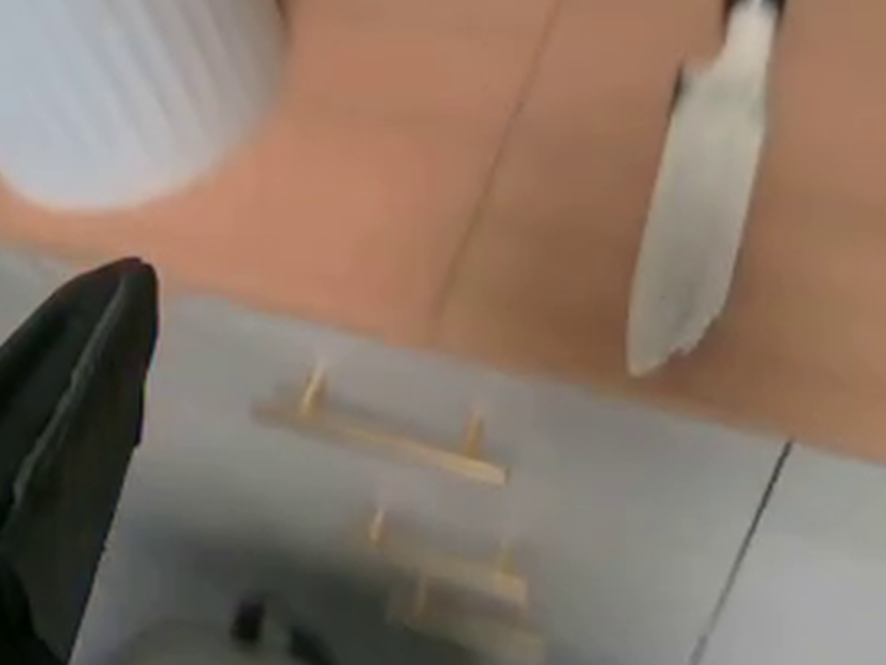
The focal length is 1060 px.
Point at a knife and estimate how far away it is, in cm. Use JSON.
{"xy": [711, 141], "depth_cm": 45.1}
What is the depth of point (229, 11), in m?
0.46
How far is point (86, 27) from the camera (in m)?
0.41
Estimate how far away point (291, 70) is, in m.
0.51
